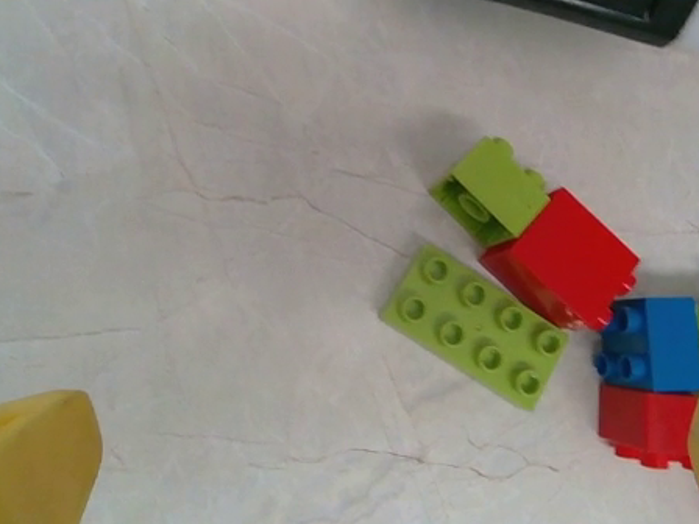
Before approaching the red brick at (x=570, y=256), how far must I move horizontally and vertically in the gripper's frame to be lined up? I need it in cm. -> right: 6.1 centimeters, down: 3.9 centimeters
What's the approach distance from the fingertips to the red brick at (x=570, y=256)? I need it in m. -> about 0.109 meters
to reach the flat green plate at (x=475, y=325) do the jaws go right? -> yes
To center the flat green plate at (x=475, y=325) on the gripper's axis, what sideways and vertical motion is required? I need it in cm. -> right: 3.0 centimeters, down: 6.6 centimeters
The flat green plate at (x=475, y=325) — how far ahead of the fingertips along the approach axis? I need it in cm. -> about 10.7 centimeters
